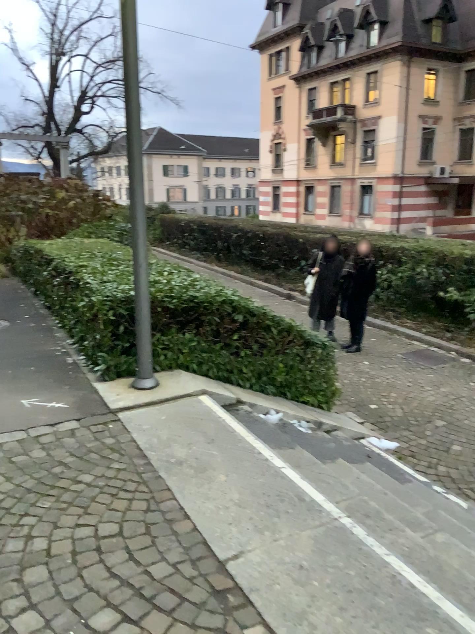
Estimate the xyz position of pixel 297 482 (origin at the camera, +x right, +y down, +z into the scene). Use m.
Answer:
(0.32, 0.93, 2.82)

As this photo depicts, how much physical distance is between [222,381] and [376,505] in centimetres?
199

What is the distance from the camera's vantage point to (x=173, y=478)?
2881 mm

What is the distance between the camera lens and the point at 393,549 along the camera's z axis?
7.66 ft

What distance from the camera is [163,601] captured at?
2031mm

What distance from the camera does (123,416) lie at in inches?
144

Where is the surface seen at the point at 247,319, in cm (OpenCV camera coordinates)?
(10, 9, 482)

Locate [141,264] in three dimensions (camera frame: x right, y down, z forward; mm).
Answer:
(-704, -332, 3877)

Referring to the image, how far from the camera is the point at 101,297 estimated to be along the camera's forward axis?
4.41 metres

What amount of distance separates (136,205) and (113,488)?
6.34 ft

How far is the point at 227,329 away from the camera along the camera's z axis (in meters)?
4.81

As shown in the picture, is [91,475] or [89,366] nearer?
[91,475]

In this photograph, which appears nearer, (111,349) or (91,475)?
(91,475)

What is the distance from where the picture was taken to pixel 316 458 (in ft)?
11.4

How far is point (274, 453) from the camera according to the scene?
3.25m

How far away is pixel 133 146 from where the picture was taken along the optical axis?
364 centimetres

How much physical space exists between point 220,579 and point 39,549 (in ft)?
2.65

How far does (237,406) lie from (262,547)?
1.81m

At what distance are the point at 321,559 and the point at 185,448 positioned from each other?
1.19 metres

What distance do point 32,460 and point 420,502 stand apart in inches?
94.1

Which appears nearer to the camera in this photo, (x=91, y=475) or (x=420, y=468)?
(x=91, y=475)
